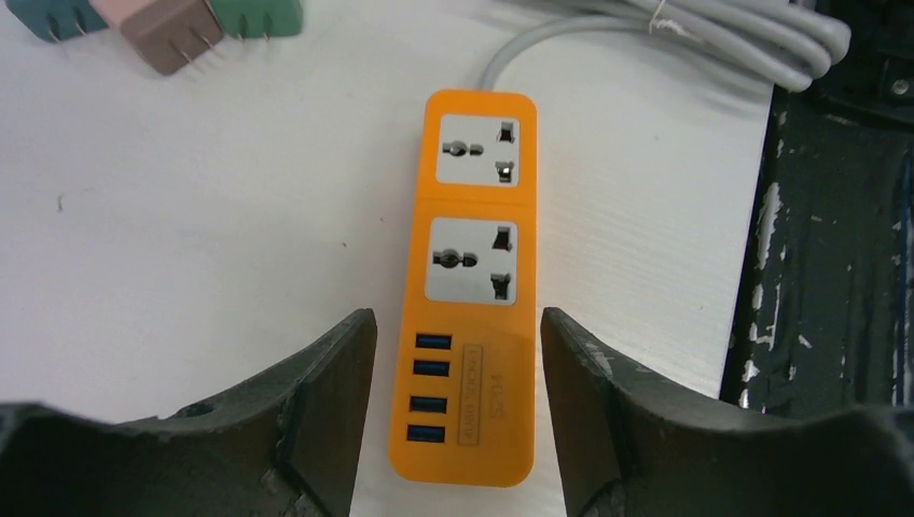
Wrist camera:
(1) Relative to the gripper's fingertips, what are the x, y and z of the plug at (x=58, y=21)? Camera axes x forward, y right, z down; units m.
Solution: (0.094, -0.212, -0.145)
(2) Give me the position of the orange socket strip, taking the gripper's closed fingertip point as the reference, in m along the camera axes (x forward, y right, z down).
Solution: (0.006, 0.001, 0.035)
